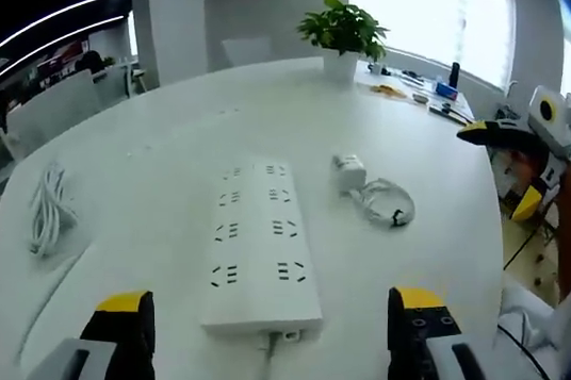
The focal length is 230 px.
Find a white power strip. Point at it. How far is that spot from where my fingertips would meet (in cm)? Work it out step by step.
Where the fingertips would meet: at (261, 273), depth ≈ 12.4 cm
White power strip: at (261, 290), depth ≈ 15.0 cm
Forward = object depth − fingertip depth = 15.0 − 12.4 = 2.6 cm
Right of the fingertips ≈ 0.0 cm
Down from the fingertips ≈ 2.3 cm
Straight-line distance = √(forward² + right² + down²) = √(2.6² + 0.0² + 2.3²) = 3.5 cm
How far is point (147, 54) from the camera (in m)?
2.100
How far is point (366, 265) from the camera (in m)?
0.193
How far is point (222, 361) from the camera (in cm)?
13.1
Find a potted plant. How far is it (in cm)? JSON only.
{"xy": [346, 33], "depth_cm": 65.0}
